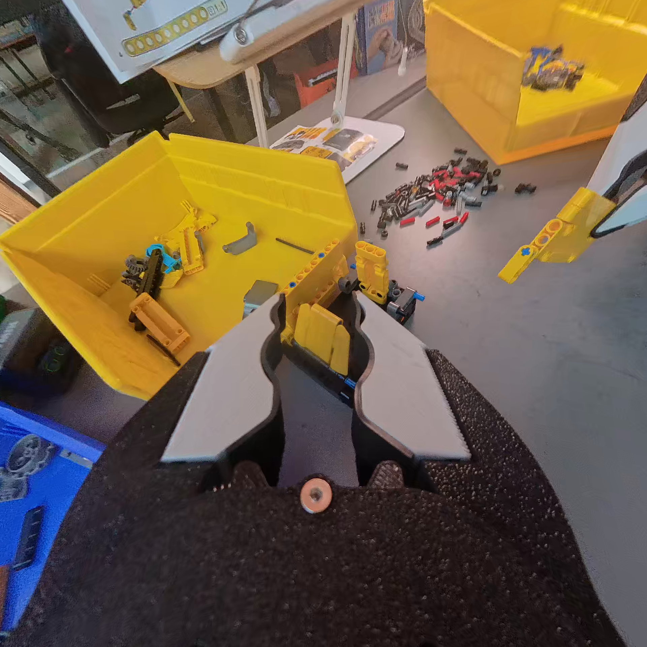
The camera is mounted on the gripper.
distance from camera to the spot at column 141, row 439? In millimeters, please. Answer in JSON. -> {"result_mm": 66}
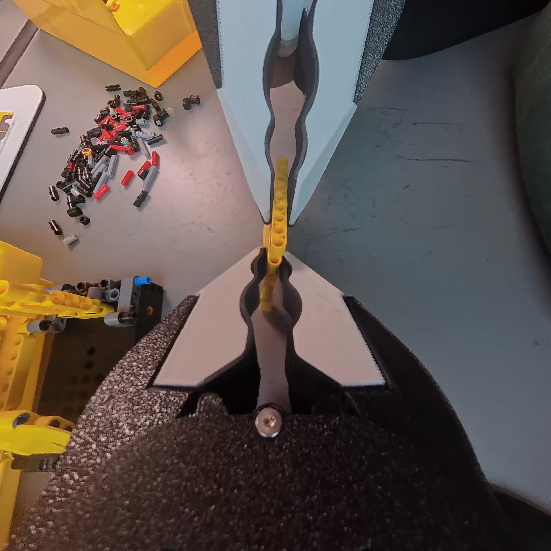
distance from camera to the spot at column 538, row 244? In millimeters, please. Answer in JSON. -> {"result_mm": 149}
